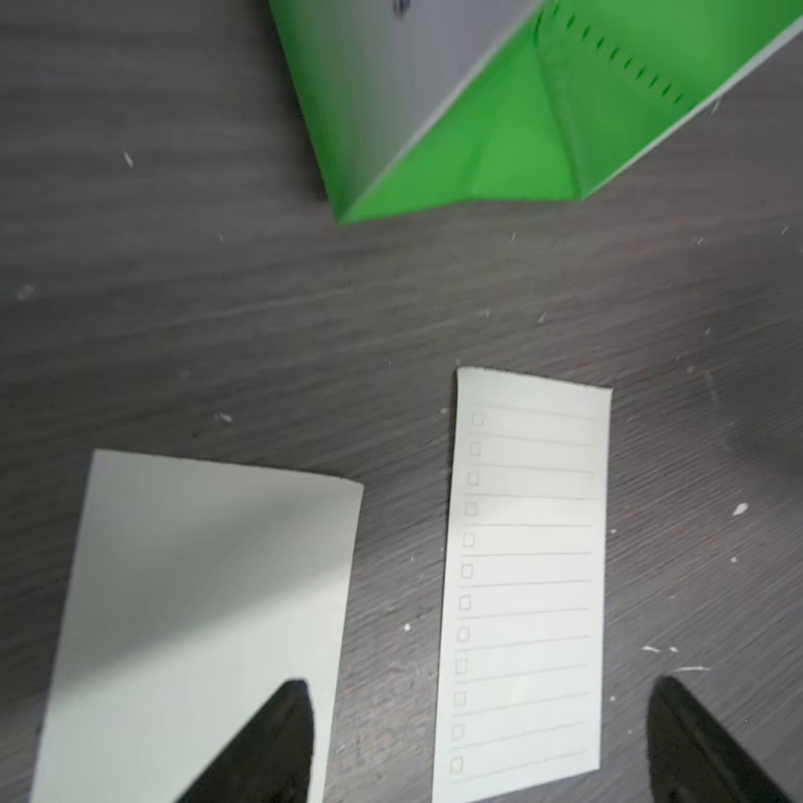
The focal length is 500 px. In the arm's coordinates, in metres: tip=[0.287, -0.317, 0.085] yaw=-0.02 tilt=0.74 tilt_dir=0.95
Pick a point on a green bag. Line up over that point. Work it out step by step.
Green bag: pixel (401, 115)
Going straight down, the gripper lands at: (373, 625)
Gap right in the picture ≈ -0.012 m, after correcting for the viewing angle (in raw pixels, the point is right of the landing spot)
Gap up in the picture ≈ 0.118 m
Picture right, in the arm's axes = (cos(yaw), sin(yaw)) = (cos(-0.02), sin(-0.02)) = (1.000, -0.020)
Picture up, in the arm's axes = (-sin(yaw), cos(yaw)) = (0.020, 1.000)
Move = gap right × picture right + gap up × picture up = -0.012 × (1.000, -0.020) + 0.118 × (0.020, 1.000) = (-0.010, 0.118) m
New position = tip + move = (0.287, -0.317) + (-0.010, 0.118) = (0.277, -0.199) m
Length of the move = √((-0.010)² + 0.118²) = 0.118 m
Lined up to begin with (within 0.02 m)? 0.118 ≥ 0.02, so no
